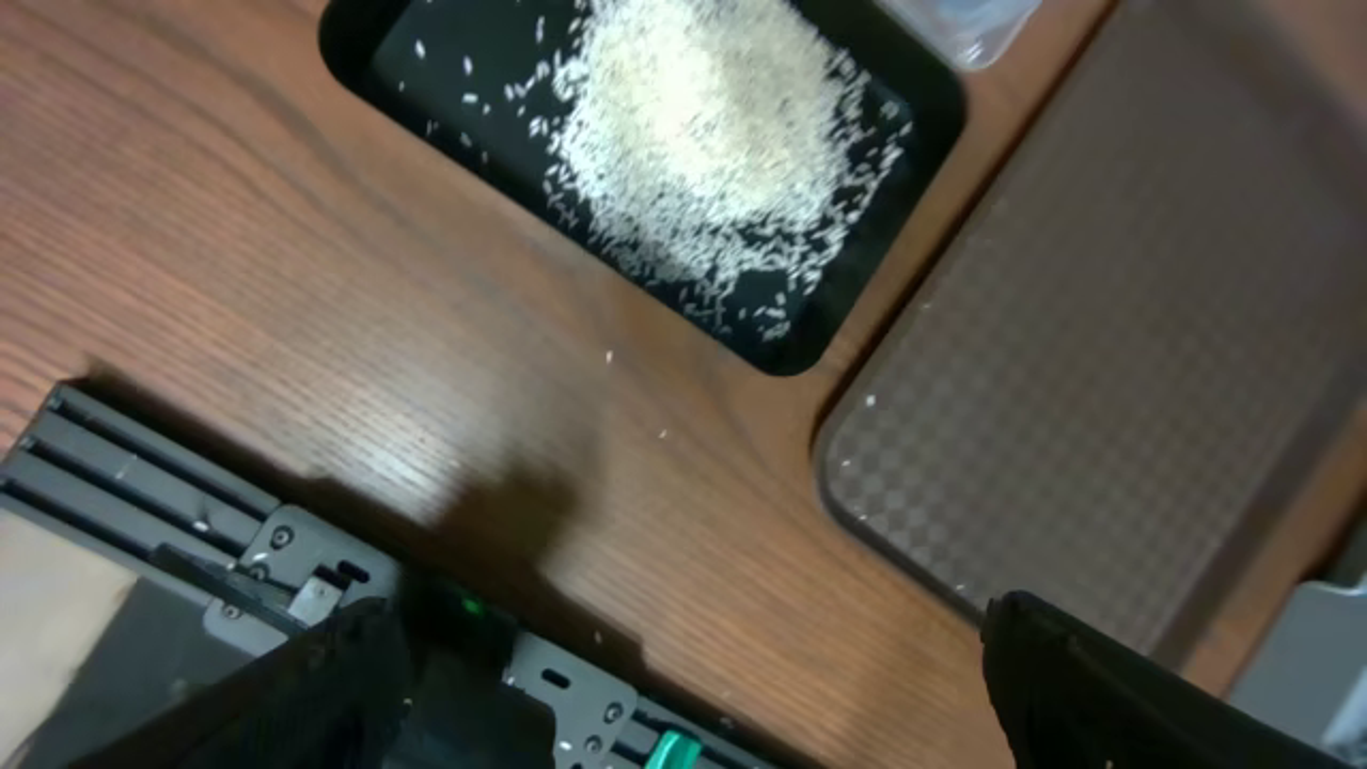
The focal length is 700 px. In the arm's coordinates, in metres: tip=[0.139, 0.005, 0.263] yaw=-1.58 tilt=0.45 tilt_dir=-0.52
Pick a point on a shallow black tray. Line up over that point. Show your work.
Shallow black tray: pixel (913, 71)
Where the gripper would land: (566, 415)
Offset right in the picture ≈ 0.184 m
Offset up in the picture ≈ 0.186 m
Picture right, in the arm's axes = (cos(yaw), sin(yaw)) = (cos(-1.58), sin(-1.58)) = (-0.009, -1.000)
Picture up, in the arm's axes = (-sin(yaw), cos(yaw)) = (1.000, -0.009)
Move = offset right × picture right + offset up × picture up = 0.184 × (-0.009, -1.000) + 0.186 × (1.000, -0.009) = (0.184, -0.186) m
New position = tip + move = (0.139, 0.005) + (0.184, -0.186) = (0.323, -0.181) m
Length of the move = √(0.184² + (-0.186)²) = 0.262 m
Lined up to begin with (within 0.02 m)? 0.262 ≥ 0.02, so no
